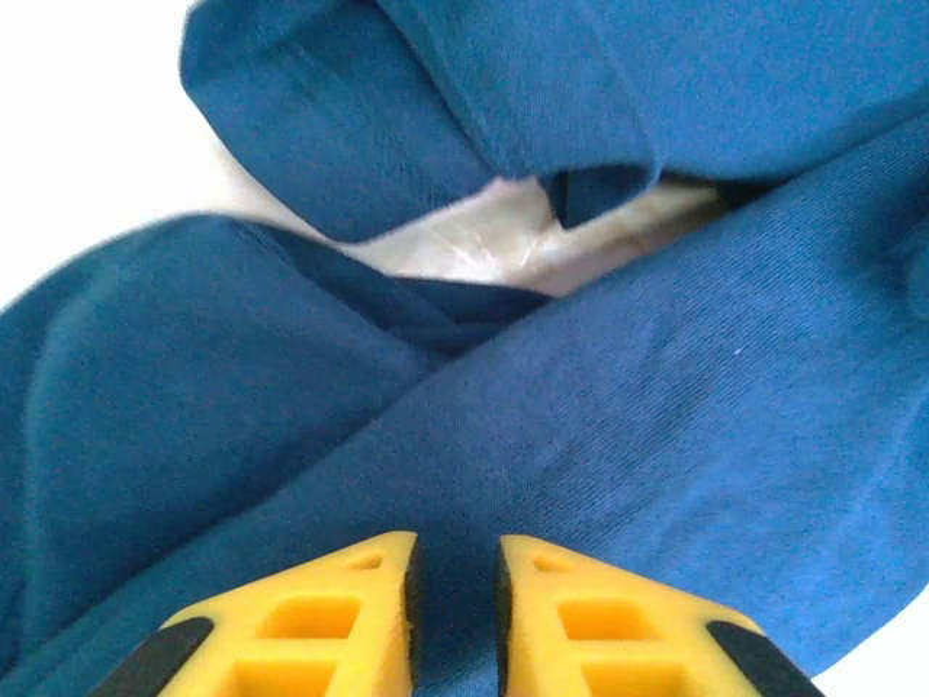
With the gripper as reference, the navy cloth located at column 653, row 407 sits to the right.
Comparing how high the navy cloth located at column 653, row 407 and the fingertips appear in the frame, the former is higher.
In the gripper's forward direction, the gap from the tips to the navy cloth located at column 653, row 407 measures 22 mm.
